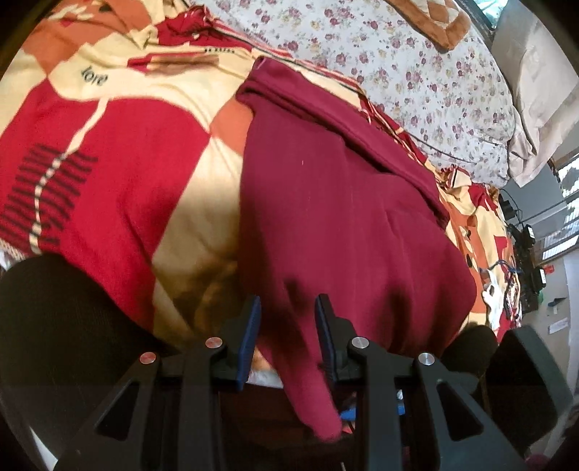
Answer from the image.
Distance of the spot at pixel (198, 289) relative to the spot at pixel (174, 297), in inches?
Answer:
0.7 inches.
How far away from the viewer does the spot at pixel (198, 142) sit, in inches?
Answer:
6.2 inches.
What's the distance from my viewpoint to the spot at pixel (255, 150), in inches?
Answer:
6.9 inches.
